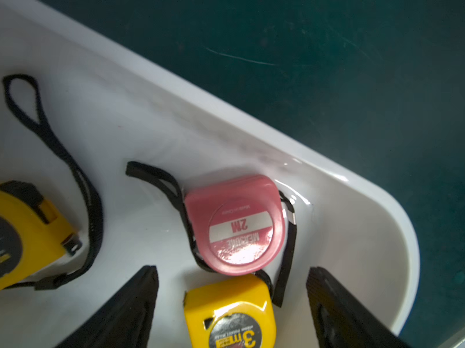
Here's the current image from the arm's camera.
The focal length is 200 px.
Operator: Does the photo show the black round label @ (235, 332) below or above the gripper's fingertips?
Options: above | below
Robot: below
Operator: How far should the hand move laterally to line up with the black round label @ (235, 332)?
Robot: right 0.1 centimeters
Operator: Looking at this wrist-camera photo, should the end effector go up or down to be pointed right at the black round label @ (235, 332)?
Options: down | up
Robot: down
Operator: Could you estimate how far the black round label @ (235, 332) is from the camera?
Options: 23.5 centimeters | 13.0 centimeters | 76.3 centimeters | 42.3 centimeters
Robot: 13.0 centimeters
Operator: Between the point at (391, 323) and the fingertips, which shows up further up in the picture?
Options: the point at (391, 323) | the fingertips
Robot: the fingertips
